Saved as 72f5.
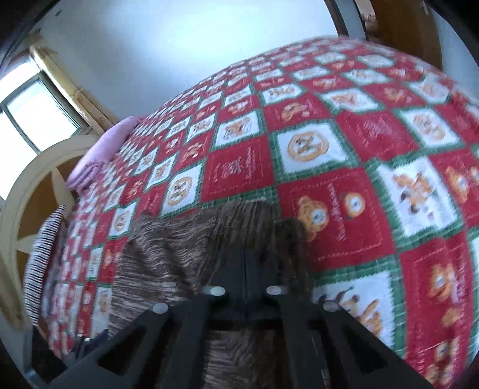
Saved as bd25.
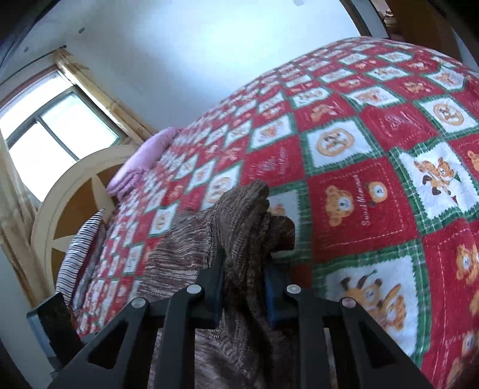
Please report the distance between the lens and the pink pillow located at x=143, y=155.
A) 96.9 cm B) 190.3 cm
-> A)
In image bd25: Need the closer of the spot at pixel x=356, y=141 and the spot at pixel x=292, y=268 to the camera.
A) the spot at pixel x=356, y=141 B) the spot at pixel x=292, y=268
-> B)
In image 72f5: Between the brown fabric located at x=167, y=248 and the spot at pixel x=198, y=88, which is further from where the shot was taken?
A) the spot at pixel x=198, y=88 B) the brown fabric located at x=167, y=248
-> A)
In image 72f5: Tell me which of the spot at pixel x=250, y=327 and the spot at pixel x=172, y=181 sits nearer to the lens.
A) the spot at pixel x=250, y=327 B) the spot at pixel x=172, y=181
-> A)
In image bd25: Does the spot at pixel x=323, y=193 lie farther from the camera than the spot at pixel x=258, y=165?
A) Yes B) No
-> B)
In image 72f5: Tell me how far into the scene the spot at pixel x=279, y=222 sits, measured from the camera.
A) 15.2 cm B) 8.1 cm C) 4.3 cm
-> A)
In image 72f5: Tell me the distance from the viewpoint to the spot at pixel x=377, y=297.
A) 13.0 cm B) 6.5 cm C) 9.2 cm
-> C)
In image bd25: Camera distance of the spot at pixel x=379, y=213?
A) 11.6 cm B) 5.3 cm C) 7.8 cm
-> A)
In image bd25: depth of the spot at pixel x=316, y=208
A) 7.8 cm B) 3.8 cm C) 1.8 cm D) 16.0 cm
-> D)
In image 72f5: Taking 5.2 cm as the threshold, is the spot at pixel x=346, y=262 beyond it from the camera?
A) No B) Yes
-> B)
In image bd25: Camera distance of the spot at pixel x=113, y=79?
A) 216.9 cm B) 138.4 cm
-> B)
